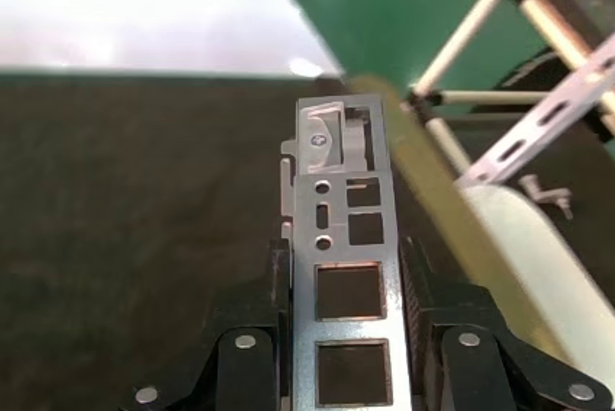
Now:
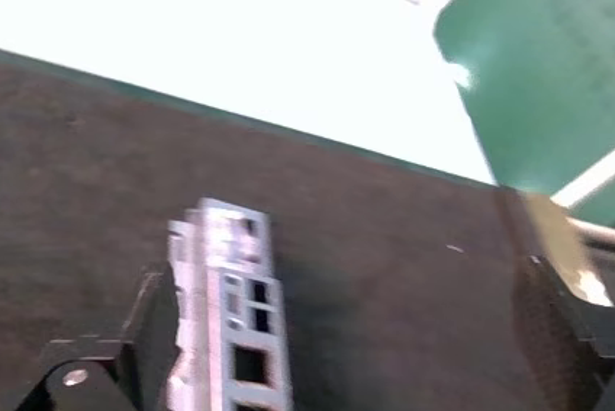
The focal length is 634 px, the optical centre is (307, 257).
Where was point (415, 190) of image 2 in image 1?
[242, 102]
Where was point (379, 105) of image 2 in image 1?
[218, 29]
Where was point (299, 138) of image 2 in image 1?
[122, 82]
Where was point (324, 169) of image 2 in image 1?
[151, 103]
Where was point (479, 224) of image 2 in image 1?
hidden
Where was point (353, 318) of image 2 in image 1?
[202, 225]
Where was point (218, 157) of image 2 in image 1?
[47, 117]
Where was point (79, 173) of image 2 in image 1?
out of view
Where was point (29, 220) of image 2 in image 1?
out of view
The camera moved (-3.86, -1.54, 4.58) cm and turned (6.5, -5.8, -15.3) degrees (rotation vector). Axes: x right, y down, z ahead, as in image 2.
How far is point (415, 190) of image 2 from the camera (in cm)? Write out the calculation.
Same point in image 1: (242, 102)
Lens distortion: small
Corrected for the turn = (242, 102) rotated by (-6.5, 5.8, 15.3) degrees = (339, 173)
Disparity in x = 339 - 415 = -76 px
Pixels from centre = 339 - 307 = 32 px
Depth = (focal length × move right - pixels from centre × move ahead) / disparity = (634 × (-3.86) - 32 × 4.58) / (-76) = (-2447.24 - 146.56) / (-76) = -2593.8 / (-76) = 34.1 cm
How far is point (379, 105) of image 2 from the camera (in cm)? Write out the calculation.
Same point in image 1: (218, 29)
Lens distortion: small
Corrected for the turn = (218, 29) rotated by (-6.5, 5.8, 15.3) degrees = (335, 101)
Disparity in x = 335 - 379 = -44 px
Pixels from centre = 335 - 307 = 28 px
Depth = (focal length × move right - pixels from centre × move ahead) / disparity = (634 × (-3.86) - 28 × 4.58) / (-44) = (-2447.24 - 128.24) / (-44) = -2575.48 / (-44) = 58.5 cm
